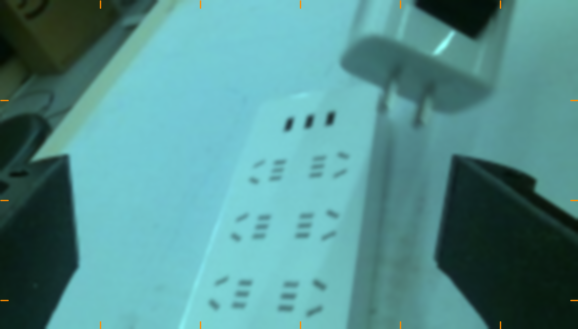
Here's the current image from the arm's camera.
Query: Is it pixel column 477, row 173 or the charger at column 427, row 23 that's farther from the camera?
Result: the charger at column 427, row 23
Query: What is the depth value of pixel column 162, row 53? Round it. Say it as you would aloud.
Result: fifty-five centimetres
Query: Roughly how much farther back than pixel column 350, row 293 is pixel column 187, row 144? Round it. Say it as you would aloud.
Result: eighteen centimetres
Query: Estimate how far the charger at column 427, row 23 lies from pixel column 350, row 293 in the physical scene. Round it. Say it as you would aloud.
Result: twelve centimetres
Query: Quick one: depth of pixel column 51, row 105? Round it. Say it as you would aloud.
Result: two hundred twenty-two centimetres
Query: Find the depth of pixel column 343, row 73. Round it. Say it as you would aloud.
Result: forty centimetres
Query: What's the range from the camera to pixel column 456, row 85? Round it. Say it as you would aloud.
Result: seventeen centimetres
